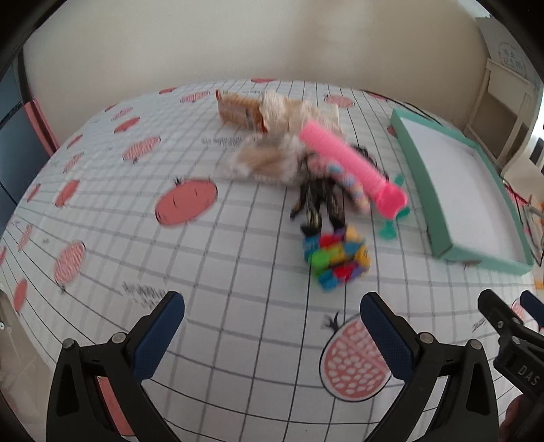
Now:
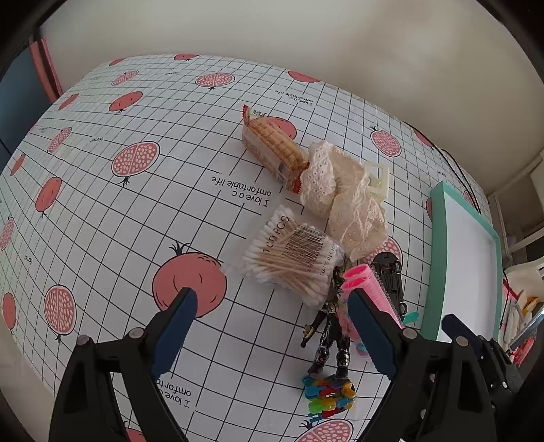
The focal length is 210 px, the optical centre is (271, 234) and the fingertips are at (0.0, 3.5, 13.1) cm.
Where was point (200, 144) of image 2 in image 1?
[190, 128]
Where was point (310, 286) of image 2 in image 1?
[283, 163]
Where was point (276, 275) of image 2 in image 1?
[254, 167]
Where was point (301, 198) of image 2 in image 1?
[265, 125]
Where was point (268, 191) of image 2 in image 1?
[244, 137]
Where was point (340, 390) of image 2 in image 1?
[342, 237]
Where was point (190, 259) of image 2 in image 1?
[187, 184]
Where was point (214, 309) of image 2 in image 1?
[207, 210]
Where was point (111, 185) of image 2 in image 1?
[123, 167]
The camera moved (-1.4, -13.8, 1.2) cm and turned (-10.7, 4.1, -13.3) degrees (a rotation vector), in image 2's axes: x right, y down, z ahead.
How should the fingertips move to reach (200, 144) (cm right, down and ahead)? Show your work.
Match in image 1: (190, 128)
Lens distortion: too large to triangulate
Depth by eye ≈ 23.2 cm
Right of the camera ≈ -8.8 cm
Down from the camera ≈ -11.1 cm
Offset = (right, down, depth) - fingertips = (-8.8, -11.1, 23.2) - (0.0, 3.5, 13.1) = (-8.8, -14.6, 10.1) cm
Between the fingers? no
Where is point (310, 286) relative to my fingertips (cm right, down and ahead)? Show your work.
Match in image 1: (283, 163)
Lens distortion: small
Corrected for the turn = (283, 163) rotated by (10.7, -4.1, 13.3) degrees = (291, 120)
Parallax in y = 120 - 286 = -166 px
Pixels from centre = 120 - 234 = -114 px
Depth = (focal length × move down - pixels from centre × move ahead) / parallax = (210 × (-13.8) - (-114) × 1.2) / (-166) = (-2898 - (-136.8)) / (-166) = -2761.2 / (-166) = 16.6 cm
Right of the camera ≈ 3.3 cm
Down from the camera ≈ 4.3 cm
Offset = (right, down, depth) - fingertips = (3.3, 4.3, 16.6) - (0.0, 3.5, 13.1) = (3.3, 0.8, 3.5) cm
Between the fingers? no
